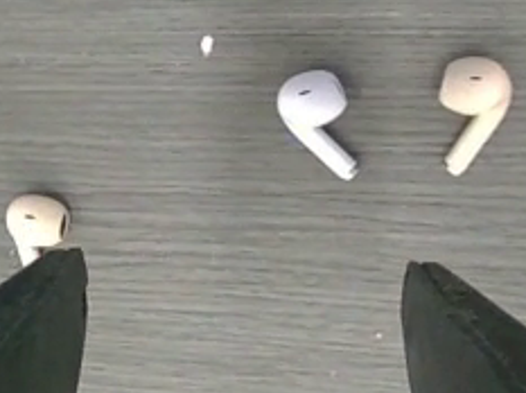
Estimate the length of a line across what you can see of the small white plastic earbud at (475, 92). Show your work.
Actual span: about 2.6 cm
Opposite edges: (475, 57), (475, 156)
Span in the image = 156 - 57 = 99 px
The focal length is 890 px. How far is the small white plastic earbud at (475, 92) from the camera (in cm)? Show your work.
Distance from the camera = focal length * actual span / span in the image = 890 * 2.6 / 99 = 23.4 cm
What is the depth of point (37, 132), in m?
0.26
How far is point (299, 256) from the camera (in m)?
0.25
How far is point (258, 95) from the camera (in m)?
0.25
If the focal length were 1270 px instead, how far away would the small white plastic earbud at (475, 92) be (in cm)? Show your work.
Distance from the camera = focal length * actual span / span in the image = 1270 * 2.6 / 99 = 33.4 cm
